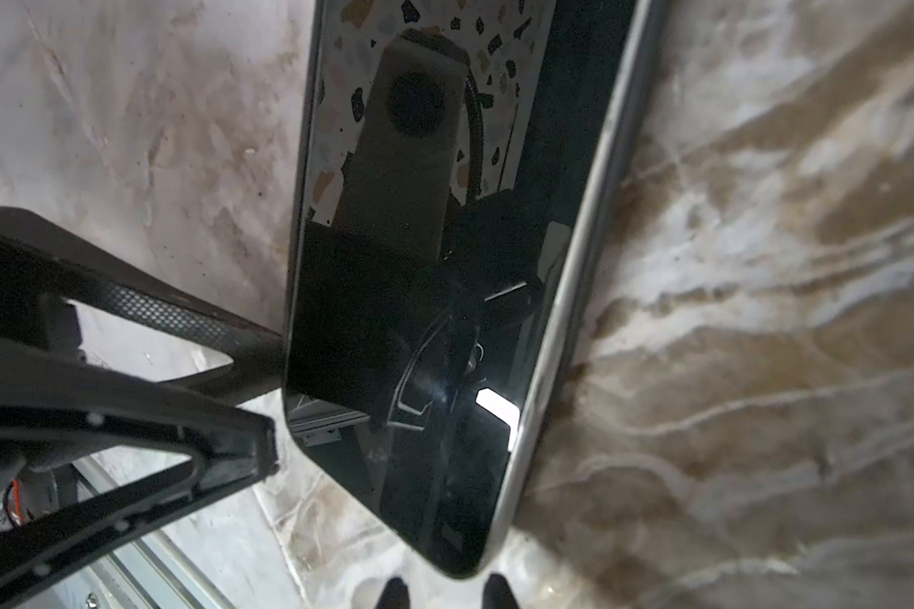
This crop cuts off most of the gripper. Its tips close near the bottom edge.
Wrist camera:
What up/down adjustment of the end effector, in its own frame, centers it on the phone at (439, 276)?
You'd move 5.1 cm up.

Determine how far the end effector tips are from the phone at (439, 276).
I estimate 6.1 cm.

